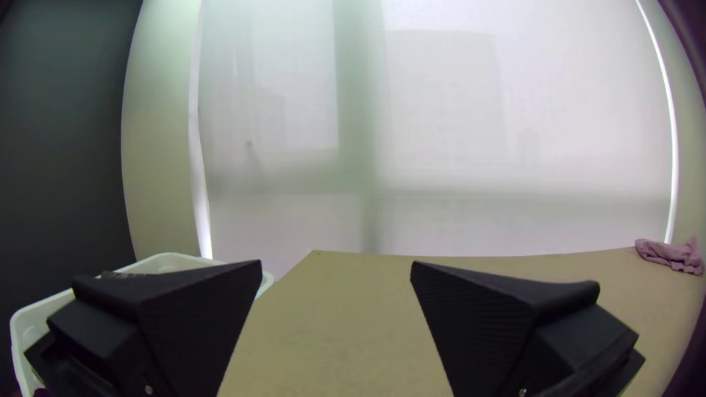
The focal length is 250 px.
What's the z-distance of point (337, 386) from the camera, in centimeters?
around 20.6 cm
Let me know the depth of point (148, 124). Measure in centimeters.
around 77.2 cm
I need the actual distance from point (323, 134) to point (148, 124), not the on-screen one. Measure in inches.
around 29.4 in
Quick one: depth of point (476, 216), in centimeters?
around 55.2 cm
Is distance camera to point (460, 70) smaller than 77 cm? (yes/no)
yes
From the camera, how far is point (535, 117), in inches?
around 18.2 in
